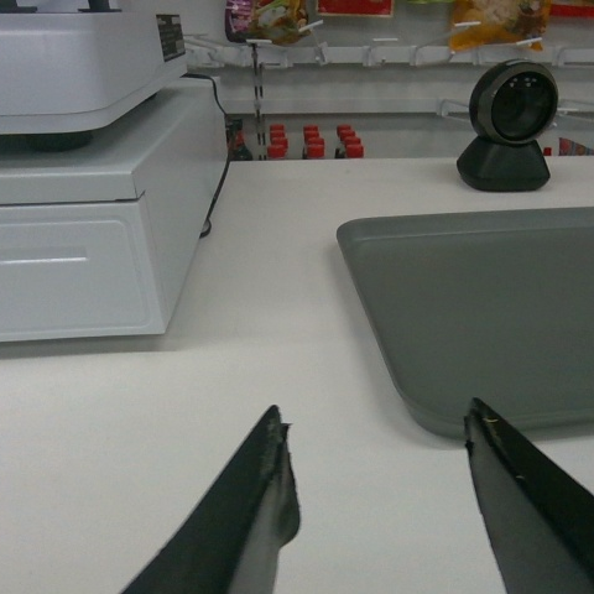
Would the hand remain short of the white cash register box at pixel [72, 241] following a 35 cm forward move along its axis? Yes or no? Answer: no
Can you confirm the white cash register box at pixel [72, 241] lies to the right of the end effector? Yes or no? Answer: no
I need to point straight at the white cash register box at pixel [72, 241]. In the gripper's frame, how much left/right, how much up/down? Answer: left 14.0 cm, down 3.3 cm
